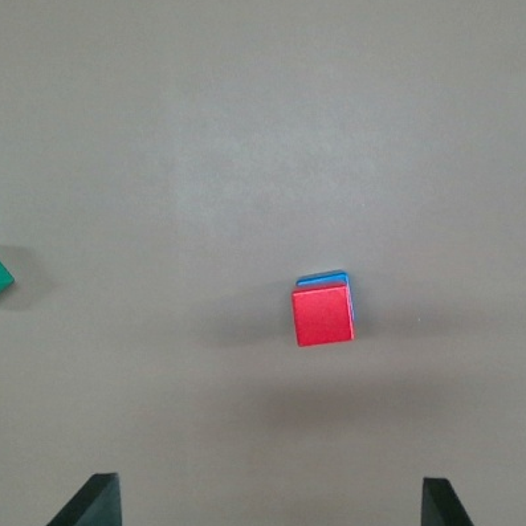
To bring the tool in line with the red block near <322, 314>, nudge it right.
In the eye-in-hand camera, the up/down gap between the gripper's aim and the red block near <322, 314> is fifteen millimetres up.
